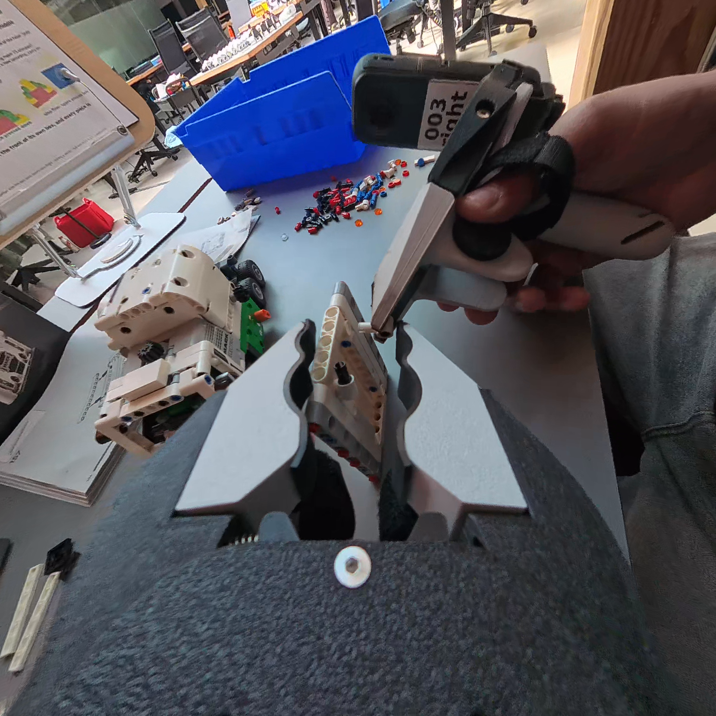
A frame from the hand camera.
The picture puts the sheet stand at <50, 97> at a depth of 384mm.
Measured from the camera, the blue bin at <279, 128> is 408mm away.
The distance from the camera to the open instruction booklet at <50, 457> is 273mm.
The small white pin at <364, 326> lies at roughly 136mm from the camera.
